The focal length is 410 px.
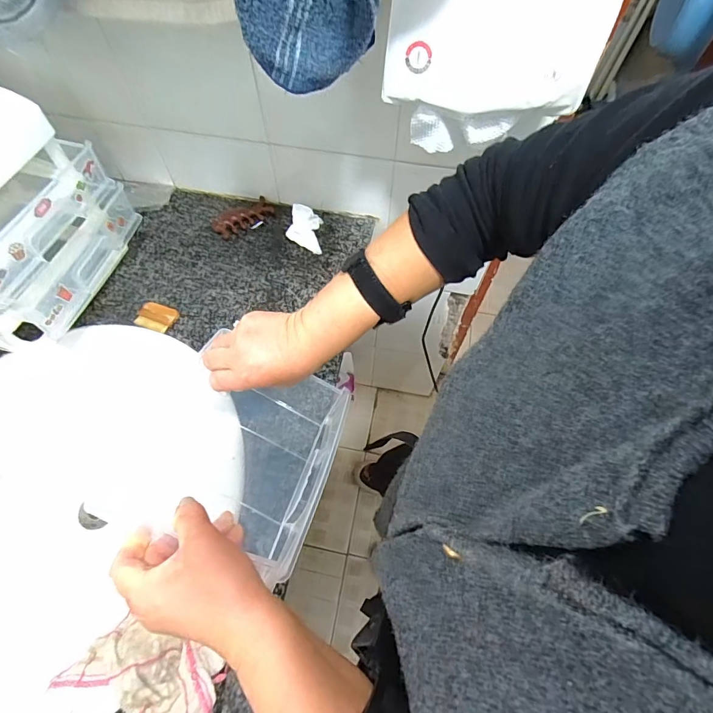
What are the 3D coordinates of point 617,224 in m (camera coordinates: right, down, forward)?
(0.127, -0.064, 0.200)

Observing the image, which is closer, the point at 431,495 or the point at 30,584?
the point at 431,495

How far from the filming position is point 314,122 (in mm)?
596

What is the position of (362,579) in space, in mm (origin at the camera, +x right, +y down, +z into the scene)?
(16, 625, 1153)

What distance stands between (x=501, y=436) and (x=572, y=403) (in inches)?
1.81

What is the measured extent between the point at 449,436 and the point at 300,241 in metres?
0.52

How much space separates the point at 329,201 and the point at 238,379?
0.45 m

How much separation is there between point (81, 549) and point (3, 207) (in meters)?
0.52

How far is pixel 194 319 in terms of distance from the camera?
2.110 feet

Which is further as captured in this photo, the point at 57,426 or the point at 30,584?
the point at 57,426

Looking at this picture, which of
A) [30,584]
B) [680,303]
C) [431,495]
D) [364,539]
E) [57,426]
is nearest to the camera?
[680,303]

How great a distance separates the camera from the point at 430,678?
0.21m

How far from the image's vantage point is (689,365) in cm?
14.7

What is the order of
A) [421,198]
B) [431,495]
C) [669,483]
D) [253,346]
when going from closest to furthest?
[669,483] → [431,495] → [421,198] → [253,346]

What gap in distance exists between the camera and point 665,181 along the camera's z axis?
0.18m

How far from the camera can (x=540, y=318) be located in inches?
9.21

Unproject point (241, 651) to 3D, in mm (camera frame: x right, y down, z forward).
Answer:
(-70, 180, 251)

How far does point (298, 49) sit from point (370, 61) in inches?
6.24

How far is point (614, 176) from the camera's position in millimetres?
210

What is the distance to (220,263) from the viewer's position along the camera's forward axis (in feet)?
2.28

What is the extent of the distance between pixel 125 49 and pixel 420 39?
414mm

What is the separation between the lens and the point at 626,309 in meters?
0.18
